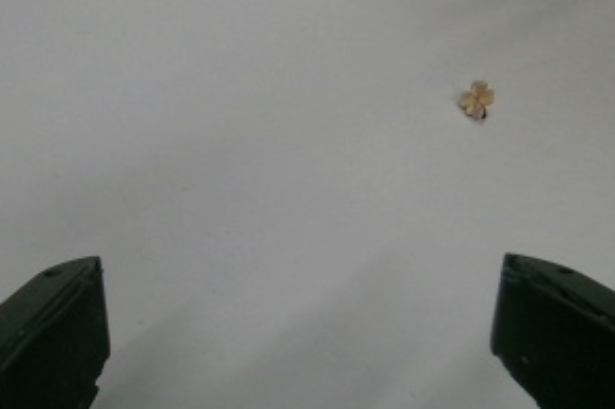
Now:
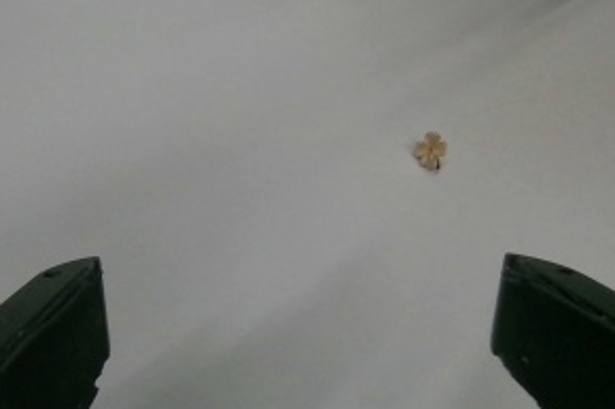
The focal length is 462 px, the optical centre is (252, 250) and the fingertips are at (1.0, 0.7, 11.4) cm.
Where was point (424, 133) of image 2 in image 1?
[470, 83]
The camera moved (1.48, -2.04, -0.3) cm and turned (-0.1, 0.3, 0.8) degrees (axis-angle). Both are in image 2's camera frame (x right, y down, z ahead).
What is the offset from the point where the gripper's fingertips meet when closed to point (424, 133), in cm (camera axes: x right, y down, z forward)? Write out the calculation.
Same point in image 1: (470, 83)
Lens distortion: small
Without the rotation = (470, 83) rotated by (0.1, -0.3, -0.8) degrees = (465, 79)
Disparity in y = 79 - 133 = -54 px
Pixels from centre = 79 - 250 = -171 px
Depth = (focal length * move down - pixels from centre * move ahead) / disparity = (462 * (-2.04) - (-171) * (-0.3)) / (-54) = (-942.48 - 51.3) / (-54) = -993.78 / (-54) = 18.4 cm
Right of the camera = (x - centre x) * depth / focal length = (424 - 252) * 18.4 / 462 = 6.9 cm
Down from the camera = (y - centre y) * depth / focal length = (133 - 250) * 18.4 / 462 = -4.7 cm
Offset = (right, down, depth) - fingertips = (6.9, -4.7, 18.4) - (1.0, 0.7, 11.4) = (5.9, -5.4, 7.0) cm
If I closed now, would that point be between the fingertips? no
